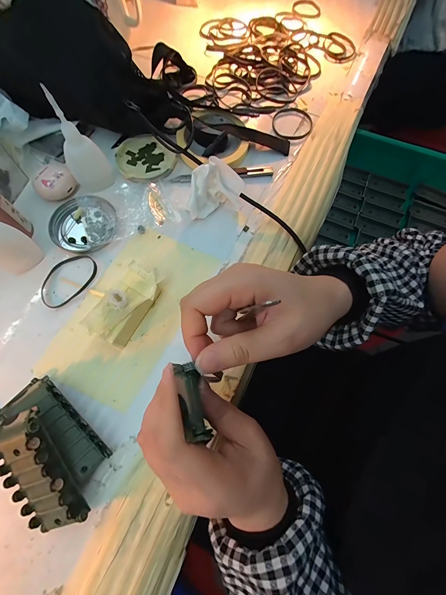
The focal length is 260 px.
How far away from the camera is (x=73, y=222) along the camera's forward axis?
32.0 cm

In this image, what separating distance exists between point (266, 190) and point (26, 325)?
0.329 meters

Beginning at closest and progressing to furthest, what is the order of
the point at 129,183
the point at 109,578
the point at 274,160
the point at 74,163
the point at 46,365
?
the point at 109,578 < the point at 46,365 < the point at 74,163 < the point at 129,183 < the point at 274,160

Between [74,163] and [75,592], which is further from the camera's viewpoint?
[74,163]

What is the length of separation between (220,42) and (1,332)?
566 millimetres

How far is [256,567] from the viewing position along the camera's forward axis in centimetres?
17.1

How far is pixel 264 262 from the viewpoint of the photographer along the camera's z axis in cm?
30.9

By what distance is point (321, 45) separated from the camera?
1.475 ft

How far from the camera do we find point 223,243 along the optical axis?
31.9 centimetres

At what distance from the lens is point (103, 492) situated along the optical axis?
0.230m

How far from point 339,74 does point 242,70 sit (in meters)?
0.163

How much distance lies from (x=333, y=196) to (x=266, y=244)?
0.411ft

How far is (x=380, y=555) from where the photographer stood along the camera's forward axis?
0.325 meters

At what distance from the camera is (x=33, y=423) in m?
0.200

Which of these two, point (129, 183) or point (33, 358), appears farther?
point (129, 183)

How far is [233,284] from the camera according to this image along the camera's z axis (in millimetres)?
166

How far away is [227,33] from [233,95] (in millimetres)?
160

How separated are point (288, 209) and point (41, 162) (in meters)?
0.338

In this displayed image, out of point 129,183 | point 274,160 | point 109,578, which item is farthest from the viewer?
point 274,160

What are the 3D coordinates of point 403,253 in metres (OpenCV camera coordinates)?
(0.182, -0.044, 0.259)

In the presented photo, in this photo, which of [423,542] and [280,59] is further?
[280,59]

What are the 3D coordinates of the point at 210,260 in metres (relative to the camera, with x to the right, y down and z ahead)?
(-0.015, -0.044, 0.310)

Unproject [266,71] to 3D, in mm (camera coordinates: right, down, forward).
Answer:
(70, -362, 411)
